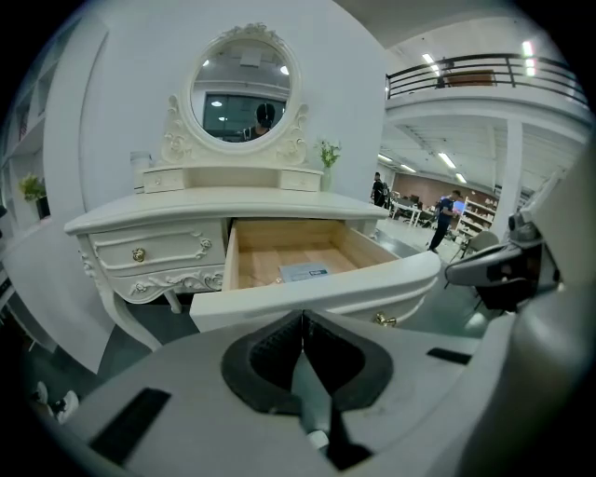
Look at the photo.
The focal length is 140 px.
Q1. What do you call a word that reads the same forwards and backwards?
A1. It is called a palindrome.

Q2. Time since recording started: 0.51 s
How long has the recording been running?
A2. It has been running for 0.51 s.

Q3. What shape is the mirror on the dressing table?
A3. The mirror is oval.

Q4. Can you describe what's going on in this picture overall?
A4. A gripper with dark jaws is in front of an ornate cream-coloured dressing table with one drawer pulled open. Behind it is a large indoor workspace with people, desks, shelves and an upper level with a railing. The view is curved and dark at the corners, as if seen through a fisheye lens.

Q5. From where this photo was taken, how far away is point 308,142? Use millimetres. Number only.
A5. 605

Q6. Find the distance between the small plant at 328,152 and the camera. Use millimetres. Number only.
A6. 572

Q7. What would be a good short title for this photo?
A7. Gripper at an Open Vanity Drawer

Q8. Estimate the camera's range to point 287,249. Use millimetres. Number only.
A8. 384

